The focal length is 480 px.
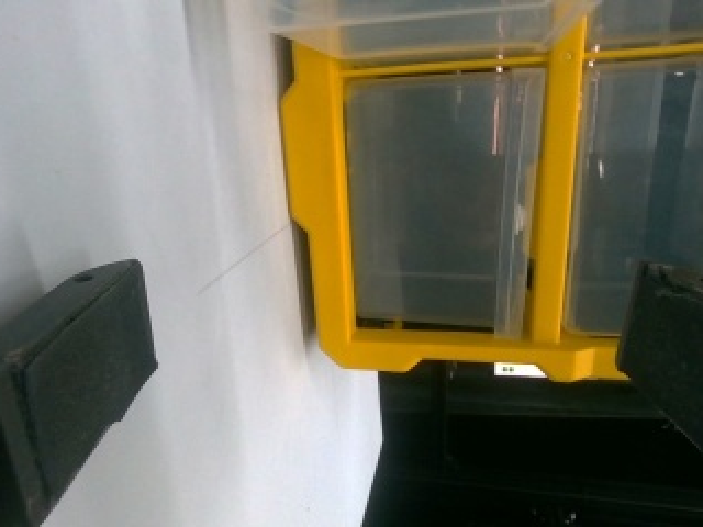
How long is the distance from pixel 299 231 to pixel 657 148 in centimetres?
15.4

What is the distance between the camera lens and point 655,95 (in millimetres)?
181

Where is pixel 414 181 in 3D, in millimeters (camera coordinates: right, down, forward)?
(28, -36, 211)

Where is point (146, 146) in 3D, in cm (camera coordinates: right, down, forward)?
(-5.1, -2.9, 11.7)

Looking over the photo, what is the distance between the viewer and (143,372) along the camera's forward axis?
0.09m

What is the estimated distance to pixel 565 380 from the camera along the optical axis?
0.21 metres

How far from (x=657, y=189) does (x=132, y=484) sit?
0.21 meters

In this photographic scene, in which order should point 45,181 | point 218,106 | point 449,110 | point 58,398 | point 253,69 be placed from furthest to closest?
1. point 449,110
2. point 253,69
3. point 218,106
4. point 45,181
5. point 58,398

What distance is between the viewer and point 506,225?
19.7cm

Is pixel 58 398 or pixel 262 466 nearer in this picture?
pixel 58 398

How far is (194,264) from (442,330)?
0.431 ft

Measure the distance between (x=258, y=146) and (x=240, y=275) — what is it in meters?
0.05

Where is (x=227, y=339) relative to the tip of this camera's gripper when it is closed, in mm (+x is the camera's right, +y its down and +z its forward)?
(-49, 19, 50)

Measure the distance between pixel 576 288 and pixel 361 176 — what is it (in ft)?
0.35

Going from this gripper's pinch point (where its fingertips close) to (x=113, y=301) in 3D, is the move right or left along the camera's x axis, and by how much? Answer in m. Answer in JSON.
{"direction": "left", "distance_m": 0.044}

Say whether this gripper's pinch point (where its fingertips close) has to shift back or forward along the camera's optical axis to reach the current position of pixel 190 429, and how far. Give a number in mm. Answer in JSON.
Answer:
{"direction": "forward", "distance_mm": 28}

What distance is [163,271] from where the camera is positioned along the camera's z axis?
0.13 m

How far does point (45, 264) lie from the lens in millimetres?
88

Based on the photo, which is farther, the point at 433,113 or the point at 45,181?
the point at 433,113

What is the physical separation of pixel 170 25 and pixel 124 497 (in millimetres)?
120

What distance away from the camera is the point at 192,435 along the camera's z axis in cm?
14.1

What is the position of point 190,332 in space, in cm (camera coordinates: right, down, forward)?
(-4.7, 2.0, 13.9)

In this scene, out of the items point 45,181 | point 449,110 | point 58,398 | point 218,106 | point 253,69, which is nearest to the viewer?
point 58,398

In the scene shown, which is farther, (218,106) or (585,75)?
(585,75)

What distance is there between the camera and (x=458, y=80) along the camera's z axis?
193 mm

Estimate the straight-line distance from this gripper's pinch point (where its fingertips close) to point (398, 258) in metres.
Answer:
0.11

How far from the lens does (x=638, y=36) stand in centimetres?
17.6
